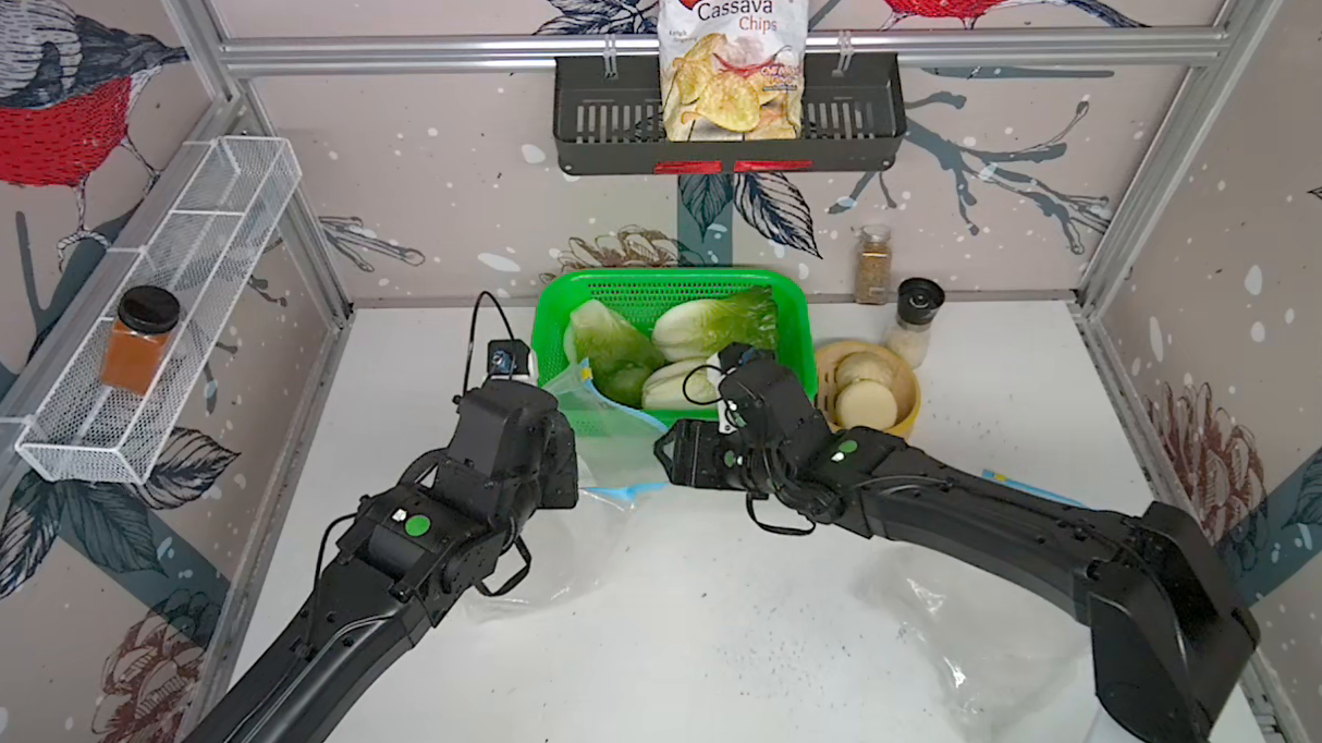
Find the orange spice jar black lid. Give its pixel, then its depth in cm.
(147, 315), 67.3 cm
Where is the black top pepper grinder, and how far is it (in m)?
(919, 299), 1.079 m
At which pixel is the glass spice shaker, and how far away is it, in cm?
(873, 247), 120.4 cm
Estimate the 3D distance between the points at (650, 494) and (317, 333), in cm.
74.0
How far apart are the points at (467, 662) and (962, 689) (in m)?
0.522
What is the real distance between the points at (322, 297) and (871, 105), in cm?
85.7
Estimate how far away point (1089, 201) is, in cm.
118.3
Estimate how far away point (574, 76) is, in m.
0.938
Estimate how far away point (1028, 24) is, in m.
0.970
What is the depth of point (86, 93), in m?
0.774
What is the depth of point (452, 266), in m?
1.230
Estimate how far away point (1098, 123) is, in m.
1.080
